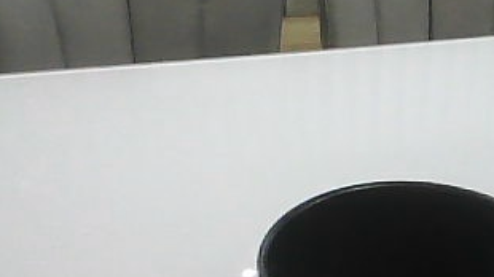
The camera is 329 millimetres above the table.
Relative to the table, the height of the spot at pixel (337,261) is 35 millimetres.
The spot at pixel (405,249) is 41 millimetres above the table.
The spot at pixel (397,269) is 25 millimetres above the table.
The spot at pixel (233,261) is 0 millimetres above the table.
